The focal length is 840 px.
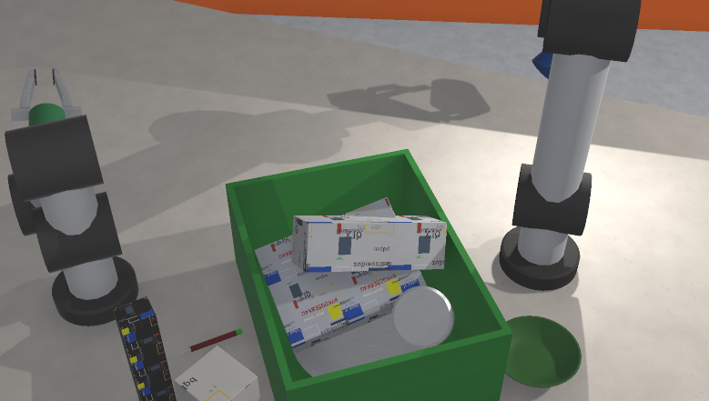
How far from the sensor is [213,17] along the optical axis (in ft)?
6.591

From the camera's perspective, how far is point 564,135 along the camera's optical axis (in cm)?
117.0

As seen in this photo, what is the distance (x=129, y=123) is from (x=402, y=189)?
0.624 meters

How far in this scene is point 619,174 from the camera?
157.9 cm

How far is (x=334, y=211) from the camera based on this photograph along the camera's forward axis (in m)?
1.392

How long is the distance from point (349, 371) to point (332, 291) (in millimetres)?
183

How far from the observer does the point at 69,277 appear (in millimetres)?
1275

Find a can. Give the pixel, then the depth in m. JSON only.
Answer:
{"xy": [422, 316], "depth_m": 1.147}

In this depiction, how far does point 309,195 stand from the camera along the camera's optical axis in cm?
135.2

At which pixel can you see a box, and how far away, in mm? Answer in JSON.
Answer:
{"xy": [368, 243], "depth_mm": 1168}

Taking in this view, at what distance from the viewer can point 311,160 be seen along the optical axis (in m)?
1.609

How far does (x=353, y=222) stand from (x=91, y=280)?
0.422 meters

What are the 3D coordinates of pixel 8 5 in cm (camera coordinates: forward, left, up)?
(204.8, 84.1, 47.4)

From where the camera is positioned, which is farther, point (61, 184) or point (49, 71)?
point (49, 71)

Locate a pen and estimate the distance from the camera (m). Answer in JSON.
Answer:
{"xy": [213, 340], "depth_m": 1.275}

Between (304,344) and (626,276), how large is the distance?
0.561 m

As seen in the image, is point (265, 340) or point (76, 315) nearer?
point (265, 340)

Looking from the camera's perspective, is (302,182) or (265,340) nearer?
(265,340)

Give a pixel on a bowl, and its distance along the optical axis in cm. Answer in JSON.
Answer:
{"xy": [541, 352], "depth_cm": 126.3}

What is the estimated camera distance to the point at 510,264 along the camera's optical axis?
53.56 inches

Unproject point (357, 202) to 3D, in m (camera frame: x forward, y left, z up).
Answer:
(1.394, -0.005, -0.003)
